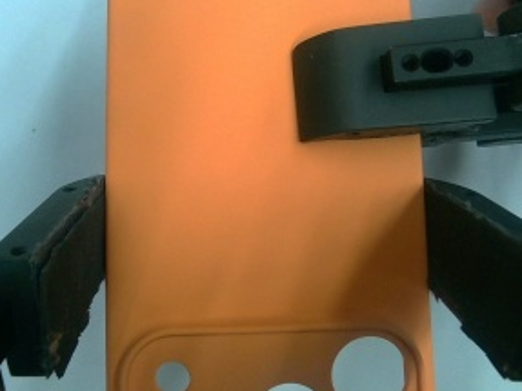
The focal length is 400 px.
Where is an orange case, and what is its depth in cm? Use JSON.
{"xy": [266, 235], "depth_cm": 8.3}
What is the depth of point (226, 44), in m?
0.084
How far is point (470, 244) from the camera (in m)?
0.072
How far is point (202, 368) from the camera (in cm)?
8.1
